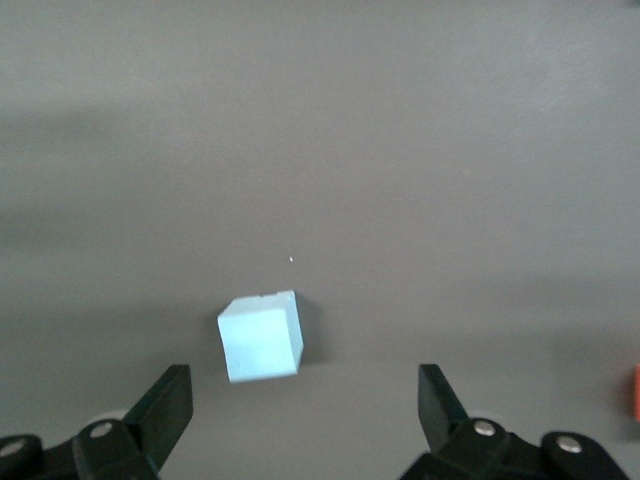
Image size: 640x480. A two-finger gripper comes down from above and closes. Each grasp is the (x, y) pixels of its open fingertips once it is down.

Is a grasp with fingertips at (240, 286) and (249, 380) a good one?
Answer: Yes

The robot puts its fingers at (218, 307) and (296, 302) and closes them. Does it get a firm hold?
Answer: Yes

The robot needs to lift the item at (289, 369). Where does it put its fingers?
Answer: [[219, 308], [306, 358]]

